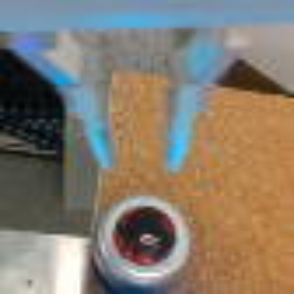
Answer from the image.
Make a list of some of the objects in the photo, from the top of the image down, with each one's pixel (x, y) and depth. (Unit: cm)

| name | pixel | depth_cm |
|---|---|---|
| black keyboard | [29, 106] | 180.5 |
| silver cylindrical container | [141, 243] | 24.3 |

